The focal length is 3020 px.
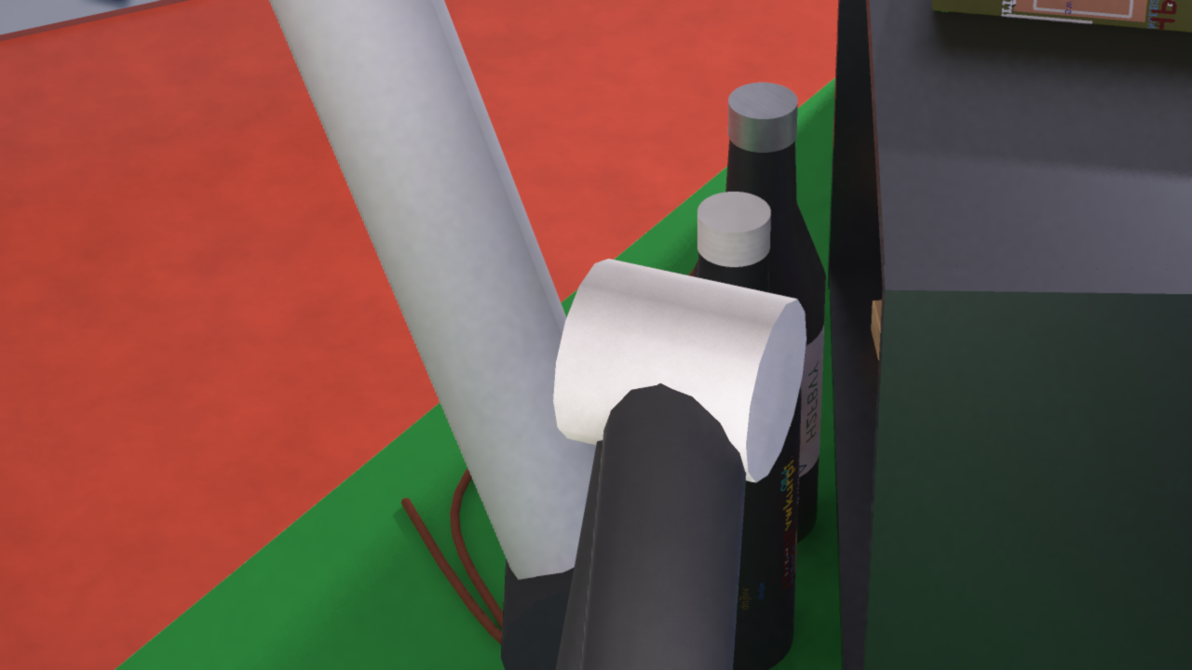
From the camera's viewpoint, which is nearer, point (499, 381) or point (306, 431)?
point (499, 381)

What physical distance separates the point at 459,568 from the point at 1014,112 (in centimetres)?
42.0

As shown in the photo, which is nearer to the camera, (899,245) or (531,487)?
(899,245)

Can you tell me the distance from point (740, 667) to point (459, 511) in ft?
0.569

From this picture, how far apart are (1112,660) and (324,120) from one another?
349 millimetres

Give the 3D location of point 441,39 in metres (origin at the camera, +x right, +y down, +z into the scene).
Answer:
(-0.053, -0.102, 1.040)

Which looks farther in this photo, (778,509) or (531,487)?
(778,509)

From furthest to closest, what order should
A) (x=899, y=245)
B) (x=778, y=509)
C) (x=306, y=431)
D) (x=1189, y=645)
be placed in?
1. (x=306, y=431)
2. (x=778, y=509)
3. (x=1189, y=645)
4. (x=899, y=245)

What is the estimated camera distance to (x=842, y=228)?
1562 millimetres

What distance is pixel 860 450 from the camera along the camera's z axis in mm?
1452

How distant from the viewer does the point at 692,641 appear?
86.9 cm

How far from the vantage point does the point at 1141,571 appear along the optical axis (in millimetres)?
1083

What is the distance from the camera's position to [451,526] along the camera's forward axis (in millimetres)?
1429

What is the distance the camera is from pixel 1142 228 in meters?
1.042

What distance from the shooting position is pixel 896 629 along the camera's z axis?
1104 millimetres

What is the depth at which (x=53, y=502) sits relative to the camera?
266.2 centimetres

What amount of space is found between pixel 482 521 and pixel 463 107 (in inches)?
16.45

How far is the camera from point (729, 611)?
0.886 m

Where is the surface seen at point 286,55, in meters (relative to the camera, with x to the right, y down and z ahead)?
(-0.336, -0.304, 3.273)

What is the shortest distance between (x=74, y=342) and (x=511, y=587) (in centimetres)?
173.9

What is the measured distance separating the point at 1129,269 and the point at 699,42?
2.281 metres

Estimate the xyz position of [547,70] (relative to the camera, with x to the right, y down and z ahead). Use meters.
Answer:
(-0.053, -0.285, 3.240)

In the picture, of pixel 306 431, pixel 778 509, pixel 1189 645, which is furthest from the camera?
pixel 306 431
